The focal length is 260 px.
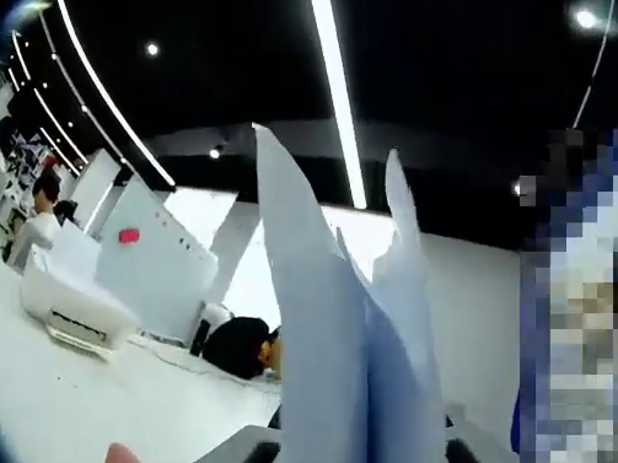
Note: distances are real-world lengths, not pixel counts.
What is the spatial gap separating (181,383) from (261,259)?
2.536 metres

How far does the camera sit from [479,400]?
1.585 metres

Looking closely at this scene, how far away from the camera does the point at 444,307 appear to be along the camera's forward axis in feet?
7.264

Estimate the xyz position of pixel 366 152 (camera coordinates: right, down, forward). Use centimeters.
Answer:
(55.4, -78.8, 245.6)

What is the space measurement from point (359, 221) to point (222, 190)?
7.855ft

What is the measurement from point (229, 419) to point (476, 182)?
2.610 meters

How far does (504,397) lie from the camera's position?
1.497 metres

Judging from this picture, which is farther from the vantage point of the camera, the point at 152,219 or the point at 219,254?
the point at 219,254

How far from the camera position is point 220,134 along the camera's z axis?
118.99 inches

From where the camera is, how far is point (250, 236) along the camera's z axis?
3467 millimetres

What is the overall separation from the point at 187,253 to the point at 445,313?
2.274 meters

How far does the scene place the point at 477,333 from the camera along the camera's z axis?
6.437 ft

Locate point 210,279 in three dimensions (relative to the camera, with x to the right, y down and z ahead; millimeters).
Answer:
(-656, 301, 1604)

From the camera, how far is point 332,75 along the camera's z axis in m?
1.539

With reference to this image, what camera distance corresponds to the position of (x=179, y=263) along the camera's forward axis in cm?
131.9

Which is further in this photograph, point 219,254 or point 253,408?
point 219,254

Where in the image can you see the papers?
(349, 405)

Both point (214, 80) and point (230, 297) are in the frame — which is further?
point (230, 297)
